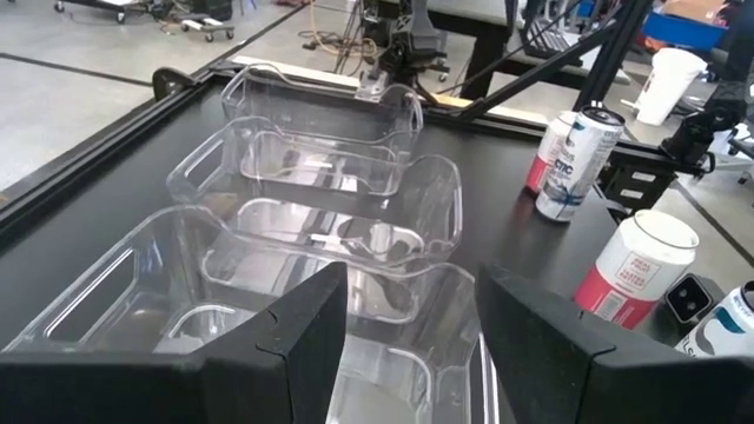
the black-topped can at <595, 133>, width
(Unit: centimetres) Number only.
5.5

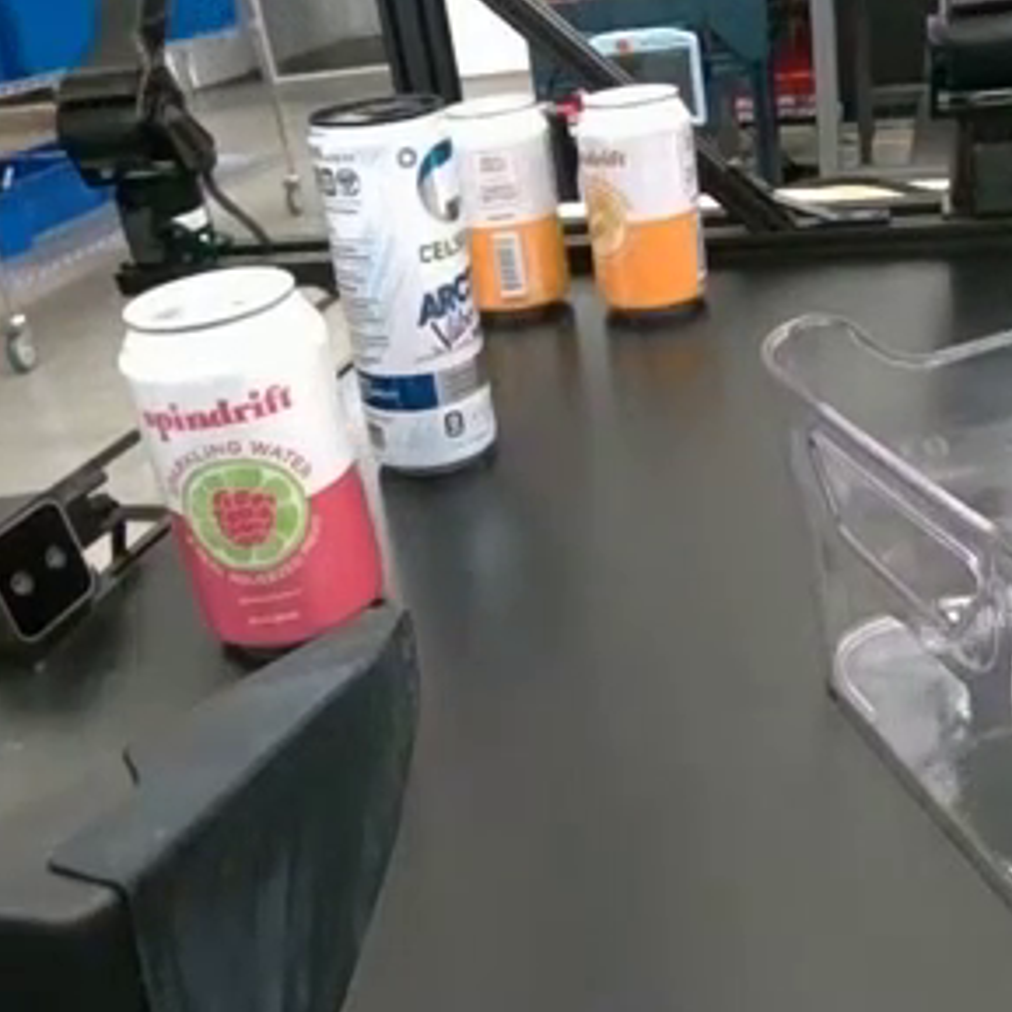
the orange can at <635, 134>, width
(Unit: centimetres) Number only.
6.1

